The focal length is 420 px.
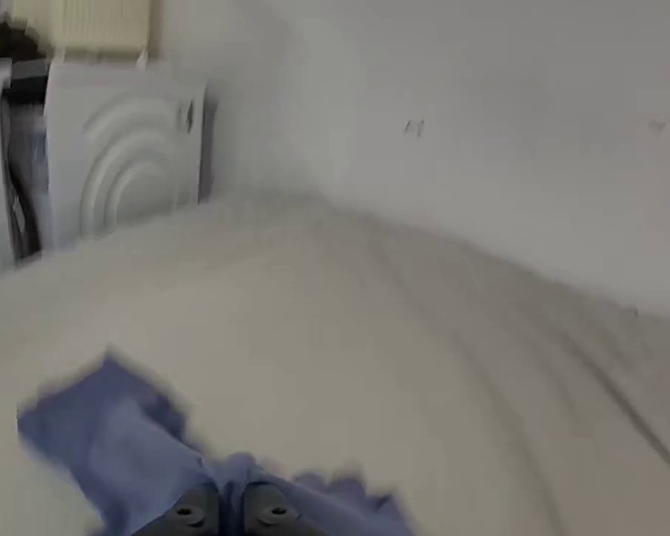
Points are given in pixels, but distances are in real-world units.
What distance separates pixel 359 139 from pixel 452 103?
27.9cm

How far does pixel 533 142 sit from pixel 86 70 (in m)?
1.054

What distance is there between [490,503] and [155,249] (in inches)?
25.29

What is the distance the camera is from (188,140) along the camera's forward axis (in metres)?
1.114

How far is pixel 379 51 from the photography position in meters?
1.063

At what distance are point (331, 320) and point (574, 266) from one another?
0.815m

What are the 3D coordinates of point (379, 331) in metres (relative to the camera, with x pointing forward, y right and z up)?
(0.580, 0.064, -0.087)

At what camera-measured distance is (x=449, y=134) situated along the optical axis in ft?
3.530

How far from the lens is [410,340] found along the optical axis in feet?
1.890

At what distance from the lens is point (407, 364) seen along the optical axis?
52.0cm

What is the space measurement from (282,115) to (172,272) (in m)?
0.754

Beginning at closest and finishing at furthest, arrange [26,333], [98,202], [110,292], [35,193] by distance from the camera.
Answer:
[26,333] < [110,292] < [35,193] < [98,202]

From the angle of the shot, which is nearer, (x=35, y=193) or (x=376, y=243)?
(x=35, y=193)

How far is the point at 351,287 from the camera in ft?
2.273

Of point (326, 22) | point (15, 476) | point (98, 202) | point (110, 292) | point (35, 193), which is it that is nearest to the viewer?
point (15, 476)

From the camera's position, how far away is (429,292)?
74.2cm

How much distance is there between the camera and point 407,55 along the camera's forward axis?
1.043 metres

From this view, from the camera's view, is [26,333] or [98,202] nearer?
[26,333]

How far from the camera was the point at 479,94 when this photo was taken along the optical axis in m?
1.015

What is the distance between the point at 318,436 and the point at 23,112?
0.794 metres

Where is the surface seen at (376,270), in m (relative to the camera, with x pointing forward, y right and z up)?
(0.781, 0.077, -0.005)

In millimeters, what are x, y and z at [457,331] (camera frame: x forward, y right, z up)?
(624, 189, -93)

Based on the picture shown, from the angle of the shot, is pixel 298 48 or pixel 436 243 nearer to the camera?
pixel 436 243
